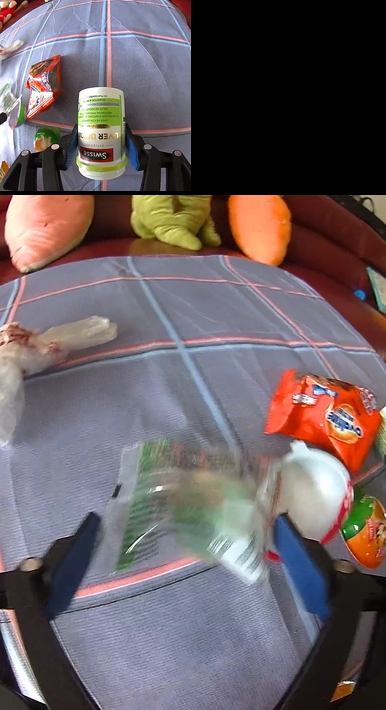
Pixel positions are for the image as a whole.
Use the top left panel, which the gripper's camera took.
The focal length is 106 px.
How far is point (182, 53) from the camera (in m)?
0.135
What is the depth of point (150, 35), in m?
0.149
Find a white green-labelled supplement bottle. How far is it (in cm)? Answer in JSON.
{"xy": [101, 127], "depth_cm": 8.7}
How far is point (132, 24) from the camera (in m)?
0.159
